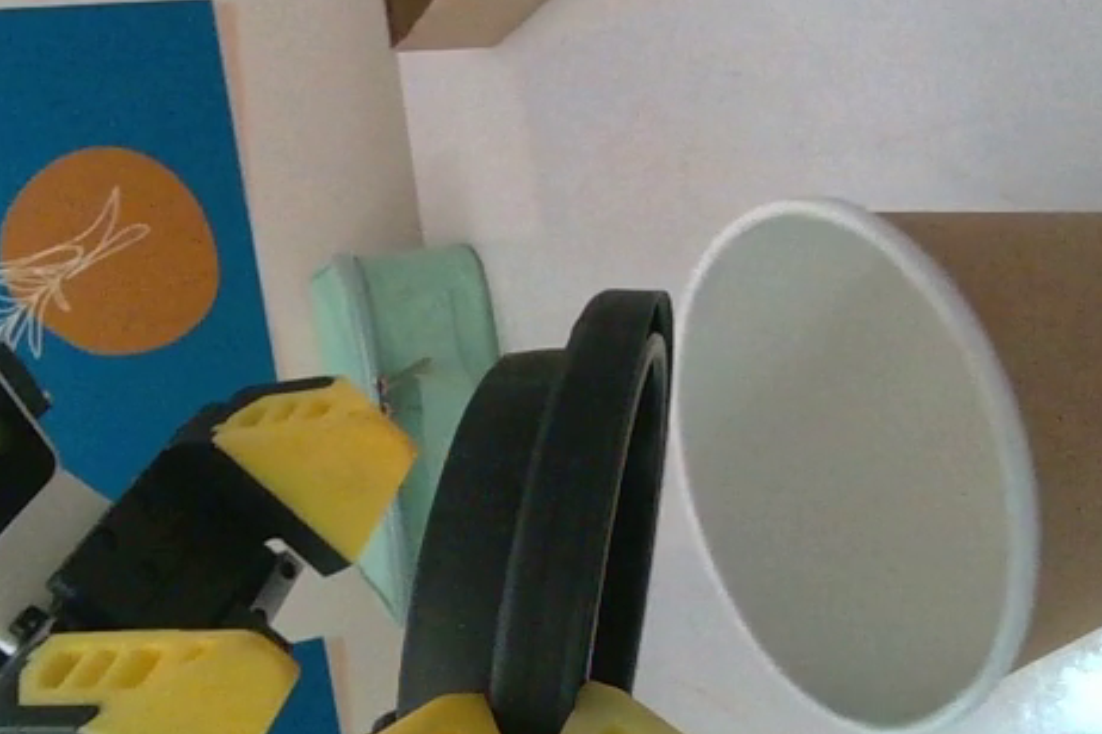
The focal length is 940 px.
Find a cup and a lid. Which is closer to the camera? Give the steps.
Cup: pixel (1096, 437), depth ≈ 12.0 cm
Lid: pixel (559, 520), depth ≈ 9.1 cm
Comparison: 9.1 < 12.0
Answer: lid
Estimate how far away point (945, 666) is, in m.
0.145
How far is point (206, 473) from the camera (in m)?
0.280
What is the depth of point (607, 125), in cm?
40.6
